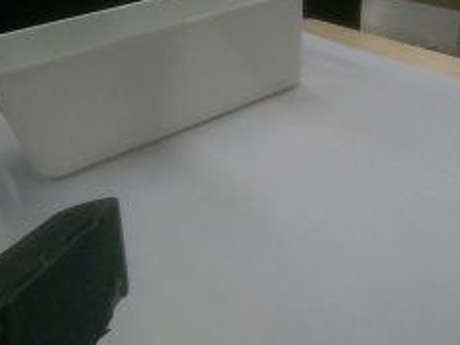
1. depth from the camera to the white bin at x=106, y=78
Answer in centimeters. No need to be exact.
33
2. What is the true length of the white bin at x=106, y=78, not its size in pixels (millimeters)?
258
